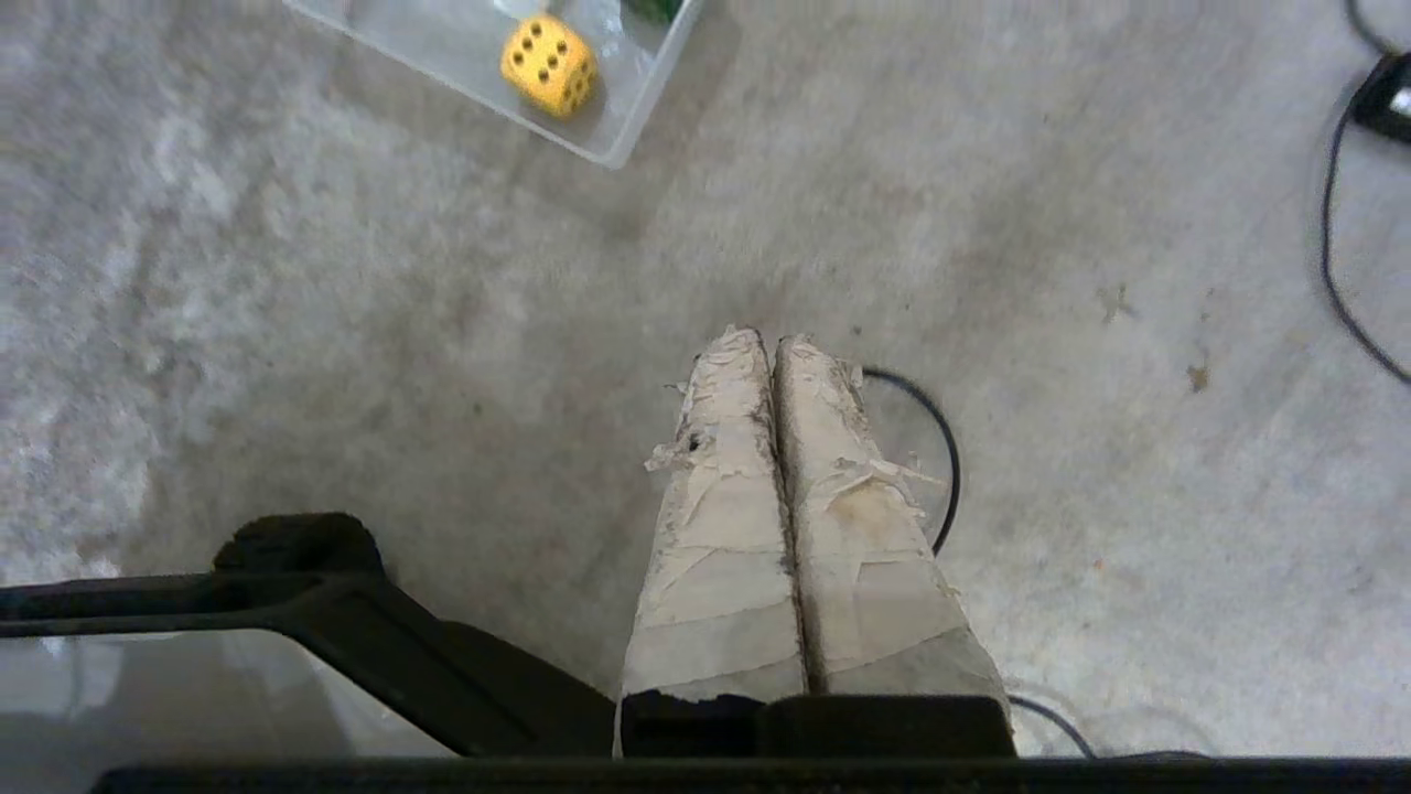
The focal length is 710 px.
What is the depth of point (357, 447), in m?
0.569
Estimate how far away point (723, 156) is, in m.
0.536
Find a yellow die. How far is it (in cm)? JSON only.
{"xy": [551, 64], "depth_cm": 49.0}
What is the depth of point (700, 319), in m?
0.547
